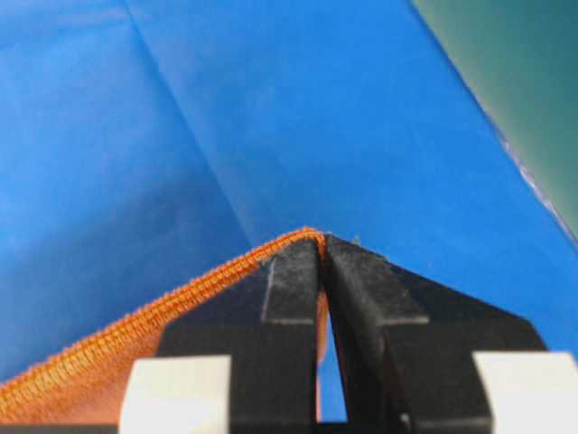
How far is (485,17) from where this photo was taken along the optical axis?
373mm

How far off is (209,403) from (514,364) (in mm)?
40

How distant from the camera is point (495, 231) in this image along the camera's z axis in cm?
32.4

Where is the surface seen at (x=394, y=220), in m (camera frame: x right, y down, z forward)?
(0.060, -0.003, 0.327)

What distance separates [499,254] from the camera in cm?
31.9

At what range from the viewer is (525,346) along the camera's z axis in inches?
3.12

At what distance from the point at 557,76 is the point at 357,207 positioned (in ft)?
0.51

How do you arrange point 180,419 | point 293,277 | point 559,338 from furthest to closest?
point 559,338, point 293,277, point 180,419

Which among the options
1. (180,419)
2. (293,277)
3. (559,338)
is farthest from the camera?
(559,338)

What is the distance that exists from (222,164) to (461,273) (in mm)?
143

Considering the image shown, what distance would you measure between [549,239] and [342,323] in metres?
0.23

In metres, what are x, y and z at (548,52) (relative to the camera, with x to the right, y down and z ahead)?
(0.165, -0.108, 0.367)

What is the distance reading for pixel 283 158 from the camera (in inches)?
12.89

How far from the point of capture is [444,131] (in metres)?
0.34

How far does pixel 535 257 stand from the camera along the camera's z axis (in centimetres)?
31.7

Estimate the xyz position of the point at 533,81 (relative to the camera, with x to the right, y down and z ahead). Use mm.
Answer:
(152, -87, 358)

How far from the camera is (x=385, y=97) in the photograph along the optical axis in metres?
0.34

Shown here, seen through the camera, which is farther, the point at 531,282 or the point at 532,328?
the point at 531,282

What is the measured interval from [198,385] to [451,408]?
33 mm

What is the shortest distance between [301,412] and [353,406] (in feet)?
0.15

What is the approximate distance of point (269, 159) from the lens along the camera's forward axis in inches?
12.83

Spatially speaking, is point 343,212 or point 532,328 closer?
point 532,328

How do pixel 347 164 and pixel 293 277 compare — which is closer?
pixel 293 277
